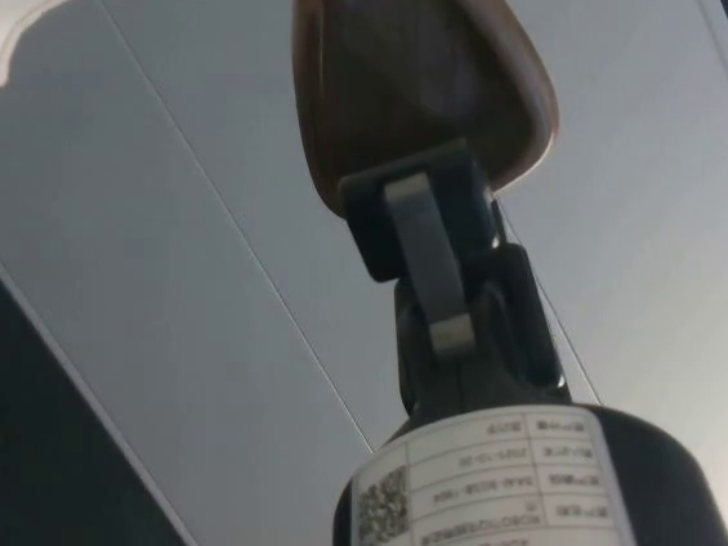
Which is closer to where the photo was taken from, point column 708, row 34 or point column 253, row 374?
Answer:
Point column 708, row 34.
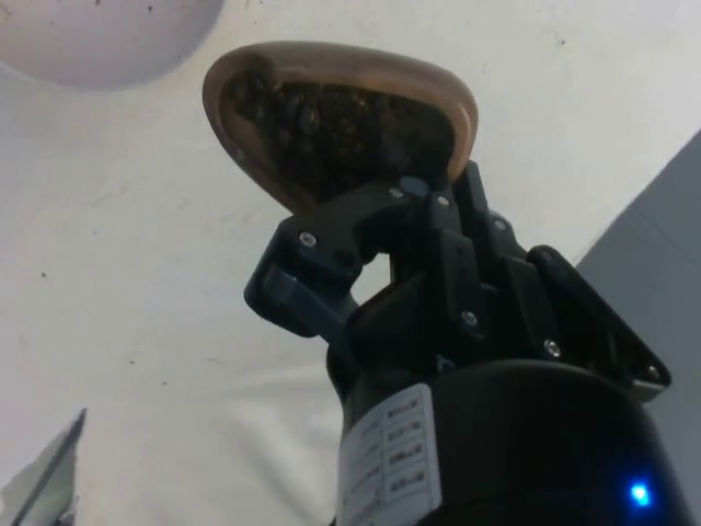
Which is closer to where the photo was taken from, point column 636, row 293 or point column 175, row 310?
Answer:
Point column 175, row 310.
